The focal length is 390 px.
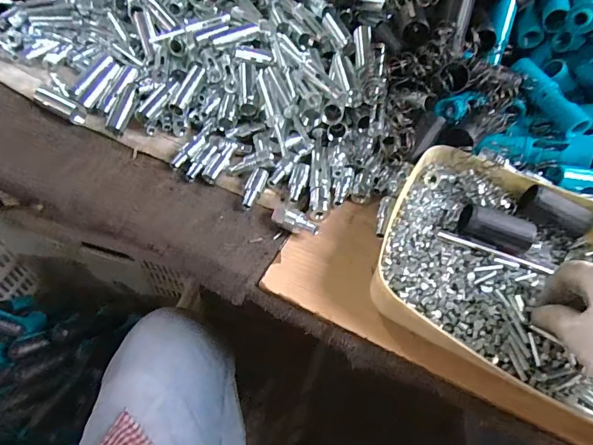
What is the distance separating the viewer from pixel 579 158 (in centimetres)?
44.3

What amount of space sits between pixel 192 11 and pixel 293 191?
421 mm

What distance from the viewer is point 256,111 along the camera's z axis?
19.31 inches

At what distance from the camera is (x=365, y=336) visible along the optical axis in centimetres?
35.0

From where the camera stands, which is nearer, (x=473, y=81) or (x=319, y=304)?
(x=319, y=304)

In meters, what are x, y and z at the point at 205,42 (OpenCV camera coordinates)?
(-0.128, -0.252, 0.551)

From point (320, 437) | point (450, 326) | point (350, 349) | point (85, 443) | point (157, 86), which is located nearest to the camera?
point (450, 326)

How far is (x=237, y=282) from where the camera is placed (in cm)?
38.4

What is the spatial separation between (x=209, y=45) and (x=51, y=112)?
0.224m

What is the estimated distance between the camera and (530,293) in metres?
0.352

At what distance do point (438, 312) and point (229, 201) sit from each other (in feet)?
0.806

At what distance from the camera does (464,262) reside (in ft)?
1.208

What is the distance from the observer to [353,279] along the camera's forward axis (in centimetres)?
38.7

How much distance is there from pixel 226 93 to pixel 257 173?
0.125 meters

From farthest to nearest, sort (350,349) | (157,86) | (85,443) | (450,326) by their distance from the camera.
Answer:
(157,86) > (85,443) > (350,349) > (450,326)

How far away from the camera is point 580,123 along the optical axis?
0.439 meters

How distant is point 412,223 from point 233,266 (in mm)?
178

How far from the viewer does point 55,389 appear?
61.3cm

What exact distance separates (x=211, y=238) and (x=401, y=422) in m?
0.594

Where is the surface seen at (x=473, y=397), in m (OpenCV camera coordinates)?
(0.152, 0.150, 0.340)

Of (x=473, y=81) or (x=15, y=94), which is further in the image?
(x=15, y=94)

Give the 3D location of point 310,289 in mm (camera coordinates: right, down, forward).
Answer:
(13, 63, 375)

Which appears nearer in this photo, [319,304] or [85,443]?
[319,304]
